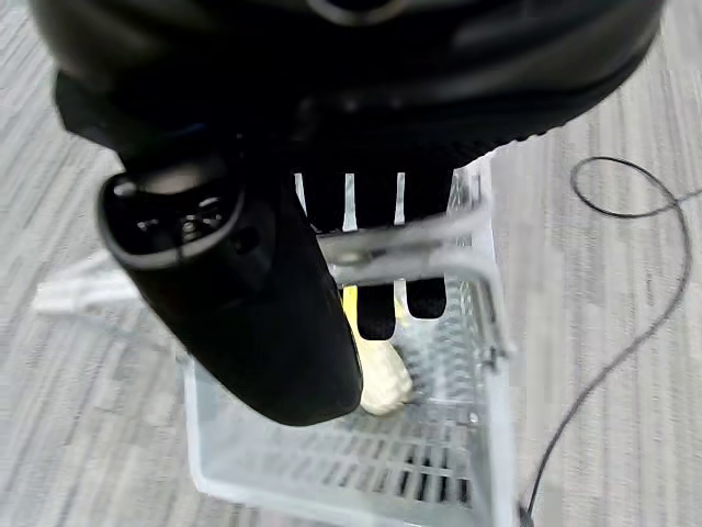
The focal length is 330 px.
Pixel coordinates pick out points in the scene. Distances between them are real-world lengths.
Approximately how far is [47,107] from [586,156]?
1684mm

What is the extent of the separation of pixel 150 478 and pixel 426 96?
809mm

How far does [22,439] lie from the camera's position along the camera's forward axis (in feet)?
2.274

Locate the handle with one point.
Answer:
(411, 245)

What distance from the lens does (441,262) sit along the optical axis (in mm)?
103

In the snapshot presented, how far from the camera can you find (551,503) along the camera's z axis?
523 mm

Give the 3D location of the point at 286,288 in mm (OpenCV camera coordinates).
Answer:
(-12, 3, 61)

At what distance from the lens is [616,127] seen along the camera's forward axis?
2.493ft

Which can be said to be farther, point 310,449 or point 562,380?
point 562,380

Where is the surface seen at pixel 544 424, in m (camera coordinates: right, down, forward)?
(0.332, 0.255, 0.564)

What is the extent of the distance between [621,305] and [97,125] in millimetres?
790

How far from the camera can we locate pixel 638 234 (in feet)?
2.171

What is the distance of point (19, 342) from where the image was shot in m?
0.789

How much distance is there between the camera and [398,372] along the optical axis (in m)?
0.426

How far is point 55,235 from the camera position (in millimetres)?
904

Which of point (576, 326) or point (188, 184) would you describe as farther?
point (576, 326)

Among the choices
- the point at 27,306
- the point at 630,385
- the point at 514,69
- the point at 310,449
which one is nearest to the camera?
the point at 514,69
